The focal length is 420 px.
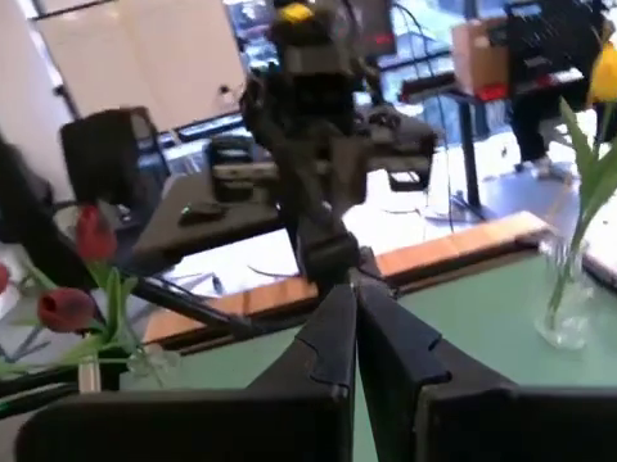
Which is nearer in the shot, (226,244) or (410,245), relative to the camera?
(410,245)

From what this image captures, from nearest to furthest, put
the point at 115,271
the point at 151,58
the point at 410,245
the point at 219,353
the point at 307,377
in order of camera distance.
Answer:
the point at 307,377, the point at 115,271, the point at 219,353, the point at 410,245, the point at 151,58

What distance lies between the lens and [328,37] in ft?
1.06

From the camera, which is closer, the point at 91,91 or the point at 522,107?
the point at 522,107

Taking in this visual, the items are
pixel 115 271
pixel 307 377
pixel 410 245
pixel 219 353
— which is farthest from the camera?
pixel 410 245

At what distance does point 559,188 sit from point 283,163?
9.242ft

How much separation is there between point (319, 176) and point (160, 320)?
1.894ft

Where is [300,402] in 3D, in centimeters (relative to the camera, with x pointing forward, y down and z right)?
(3.5, 1.4, -0.1)

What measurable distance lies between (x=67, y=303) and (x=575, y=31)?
243.8 centimetres

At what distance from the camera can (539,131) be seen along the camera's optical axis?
9.006 feet

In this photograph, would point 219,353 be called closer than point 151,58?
Yes

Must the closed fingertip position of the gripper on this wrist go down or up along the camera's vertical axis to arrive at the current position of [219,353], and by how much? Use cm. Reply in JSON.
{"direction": "down", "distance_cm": 16.9}

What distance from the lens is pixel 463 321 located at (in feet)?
1.88

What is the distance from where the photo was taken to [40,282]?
422 mm

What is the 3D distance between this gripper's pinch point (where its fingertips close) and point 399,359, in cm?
4.1

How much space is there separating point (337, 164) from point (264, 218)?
69.8cm

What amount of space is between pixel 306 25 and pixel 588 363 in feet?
1.56

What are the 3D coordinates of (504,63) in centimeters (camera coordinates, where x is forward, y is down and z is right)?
(204.8, -84.3, 98.5)

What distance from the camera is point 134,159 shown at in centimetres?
216.4

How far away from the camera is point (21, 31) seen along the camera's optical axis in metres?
2.79

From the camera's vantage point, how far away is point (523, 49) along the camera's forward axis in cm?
198.1

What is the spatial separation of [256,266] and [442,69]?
1.69 meters

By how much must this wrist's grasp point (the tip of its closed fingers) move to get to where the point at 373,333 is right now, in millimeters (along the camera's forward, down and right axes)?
(-26, 2, -1)

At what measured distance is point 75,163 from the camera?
2047 mm

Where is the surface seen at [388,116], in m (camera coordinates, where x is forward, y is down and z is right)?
(0.338, -0.094, 0.066)

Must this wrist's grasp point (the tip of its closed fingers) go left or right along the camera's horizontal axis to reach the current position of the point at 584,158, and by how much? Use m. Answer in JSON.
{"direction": "right", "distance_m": 0.267}

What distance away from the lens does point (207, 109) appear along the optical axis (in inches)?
119.89
